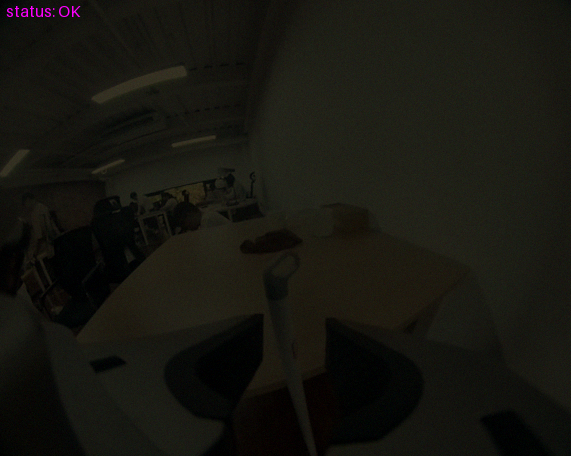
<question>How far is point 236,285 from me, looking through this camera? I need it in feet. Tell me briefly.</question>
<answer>Point 236,285 sits about 1.4 feet away.</answer>
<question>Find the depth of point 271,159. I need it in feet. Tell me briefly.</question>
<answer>7.3 feet.</answer>
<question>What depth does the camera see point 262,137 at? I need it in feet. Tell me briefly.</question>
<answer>About 8.1 feet.</answer>
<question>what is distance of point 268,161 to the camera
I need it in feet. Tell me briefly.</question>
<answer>It's 7.9 feet away.</answer>
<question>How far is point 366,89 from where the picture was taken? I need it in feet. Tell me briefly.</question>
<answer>The camera is 1.6 feet from point 366,89.</answer>
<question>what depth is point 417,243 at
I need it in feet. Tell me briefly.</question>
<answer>Around 1.5 feet.</answer>
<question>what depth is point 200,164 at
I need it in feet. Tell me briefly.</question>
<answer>It's about 13.9 feet away.</answer>
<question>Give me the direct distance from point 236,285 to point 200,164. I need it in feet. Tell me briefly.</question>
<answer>Approximately 15.8 feet.</answer>
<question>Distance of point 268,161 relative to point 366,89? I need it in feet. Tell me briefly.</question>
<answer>approx 6.7 feet</answer>
